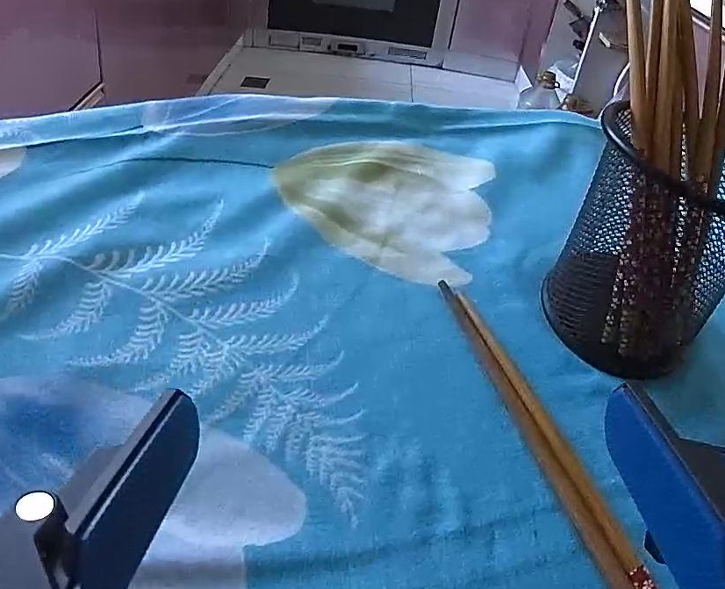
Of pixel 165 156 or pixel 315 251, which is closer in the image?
pixel 315 251

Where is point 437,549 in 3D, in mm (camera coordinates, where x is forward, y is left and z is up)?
(163, -23, -85)

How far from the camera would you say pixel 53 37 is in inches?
29.69

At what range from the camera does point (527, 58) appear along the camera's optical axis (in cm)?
219.2

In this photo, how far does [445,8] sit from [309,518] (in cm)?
236.6

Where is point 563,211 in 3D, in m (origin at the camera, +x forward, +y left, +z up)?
(0.306, -0.121, 0.049)

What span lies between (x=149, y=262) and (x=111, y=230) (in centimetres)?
3.1

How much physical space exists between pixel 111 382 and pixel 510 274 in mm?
190

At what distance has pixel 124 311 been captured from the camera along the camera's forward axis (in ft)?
0.71

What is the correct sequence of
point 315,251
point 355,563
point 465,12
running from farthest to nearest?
point 465,12 → point 315,251 → point 355,563

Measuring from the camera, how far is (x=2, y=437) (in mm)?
163

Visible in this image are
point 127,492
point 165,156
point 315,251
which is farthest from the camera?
point 165,156

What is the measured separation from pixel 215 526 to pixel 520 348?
14.5cm

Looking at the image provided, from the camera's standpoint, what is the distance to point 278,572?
15.1cm

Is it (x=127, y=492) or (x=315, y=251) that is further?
(x=315, y=251)

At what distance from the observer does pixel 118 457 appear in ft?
0.29

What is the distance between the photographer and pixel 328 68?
7.125 feet

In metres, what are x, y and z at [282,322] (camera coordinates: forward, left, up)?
(0.225, 0.034, -0.012)

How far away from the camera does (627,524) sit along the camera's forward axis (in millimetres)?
169

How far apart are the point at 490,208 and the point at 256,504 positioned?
0.681 ft

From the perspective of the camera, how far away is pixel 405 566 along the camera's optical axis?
0.16 m

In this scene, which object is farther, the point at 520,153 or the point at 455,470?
the point at 520,153

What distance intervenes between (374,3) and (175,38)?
1.08 metres
